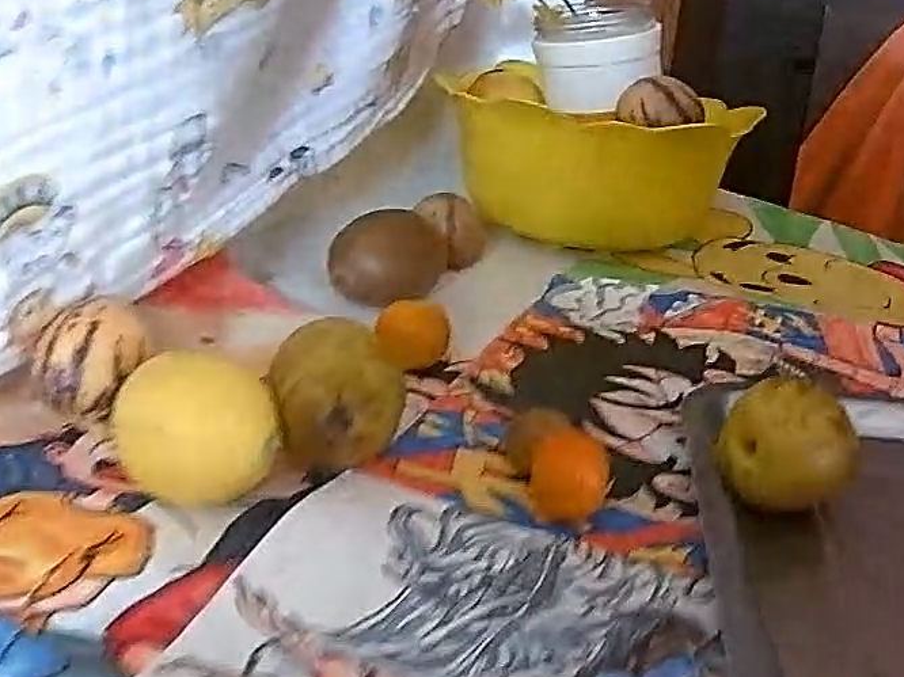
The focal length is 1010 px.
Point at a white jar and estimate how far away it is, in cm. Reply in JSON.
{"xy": [596, 56], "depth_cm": 57.7}
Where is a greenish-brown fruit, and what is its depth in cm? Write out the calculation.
Pixel: (786, 449)
Edge pixels: (753, 384), (815, 507)
Apparent size = sqrt((815 - 753)^2 + (507 - 384)^2) = 138 px
True size: about 5.1 cm
Depth = focal length * true size / apparent size = 1010 * 5.1 / 138 = 37.3 cm
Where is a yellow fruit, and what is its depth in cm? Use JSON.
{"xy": [196, 429], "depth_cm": 31.3}
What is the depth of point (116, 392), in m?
0.341
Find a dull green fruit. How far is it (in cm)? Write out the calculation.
Pixel: (338, 392)
Edge pixels: (277, 410), (407, 375)
Apparent size = sqrt((407 - 277)^2 + (410 - 375)^2) = 135 px
True size: about 4.9 cm
Depth = focal length * true size / apparent size = 1010 * 4.9 / 135 = 36.7 cm
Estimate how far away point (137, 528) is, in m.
0.315
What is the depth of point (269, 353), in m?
0.447
